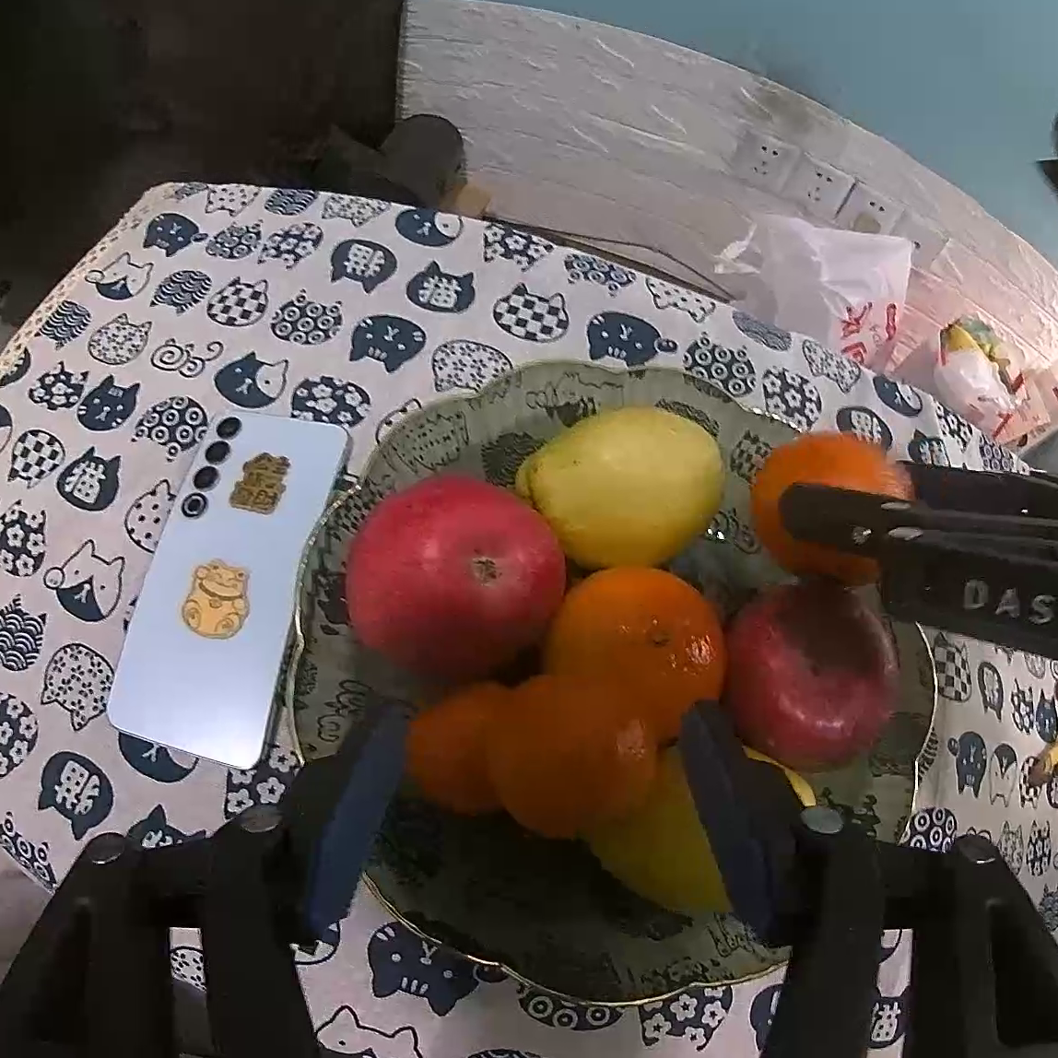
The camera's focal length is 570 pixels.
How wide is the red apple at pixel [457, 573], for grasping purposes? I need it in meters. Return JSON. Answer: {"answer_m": 0.068}
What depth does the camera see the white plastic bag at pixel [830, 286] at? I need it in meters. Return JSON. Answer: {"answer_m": 0.582}
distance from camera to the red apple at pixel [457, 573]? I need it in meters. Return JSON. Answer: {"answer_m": 0.172}
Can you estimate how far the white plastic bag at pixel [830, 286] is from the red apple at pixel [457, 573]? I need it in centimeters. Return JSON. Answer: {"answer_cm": 66.8}
